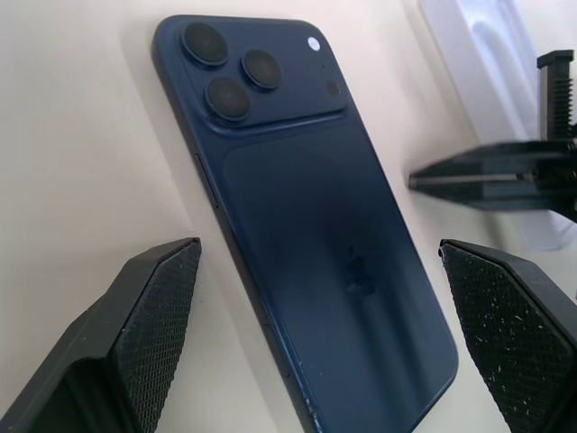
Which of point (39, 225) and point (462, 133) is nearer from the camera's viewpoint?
point (39, 225)

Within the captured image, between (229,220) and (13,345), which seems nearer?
(13,345)

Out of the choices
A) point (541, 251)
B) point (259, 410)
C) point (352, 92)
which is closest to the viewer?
point (259, 410)

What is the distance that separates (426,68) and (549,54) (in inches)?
2.32

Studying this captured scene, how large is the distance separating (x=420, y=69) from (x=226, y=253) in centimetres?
16.4

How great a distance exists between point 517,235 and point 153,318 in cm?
21.6

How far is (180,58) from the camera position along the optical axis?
0.104m

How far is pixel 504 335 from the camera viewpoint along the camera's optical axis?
72 mm

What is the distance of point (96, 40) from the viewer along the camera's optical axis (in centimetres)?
10.2

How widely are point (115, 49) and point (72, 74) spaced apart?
0.016 metres

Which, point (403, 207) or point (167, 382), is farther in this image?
point (403, 207)

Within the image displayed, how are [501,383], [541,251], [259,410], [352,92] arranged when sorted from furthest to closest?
[541,251], [352,92], [259,410], [501,383]

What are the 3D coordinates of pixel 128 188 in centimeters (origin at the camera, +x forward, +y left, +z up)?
(9.7, 4.4, 0.9)

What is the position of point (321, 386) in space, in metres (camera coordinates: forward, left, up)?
(0.105, -0.010, -0.049)

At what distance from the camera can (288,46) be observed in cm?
13.1

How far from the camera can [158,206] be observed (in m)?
0.101

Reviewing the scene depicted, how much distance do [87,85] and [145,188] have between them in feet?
0.109

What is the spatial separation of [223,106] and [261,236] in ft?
0.134

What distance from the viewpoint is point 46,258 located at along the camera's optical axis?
0.083 m

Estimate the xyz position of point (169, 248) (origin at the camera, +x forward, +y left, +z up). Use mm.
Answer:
(85, 28, -7)

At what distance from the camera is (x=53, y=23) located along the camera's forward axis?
0.097m

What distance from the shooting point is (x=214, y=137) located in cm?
10.4

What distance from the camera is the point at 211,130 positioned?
104 mm
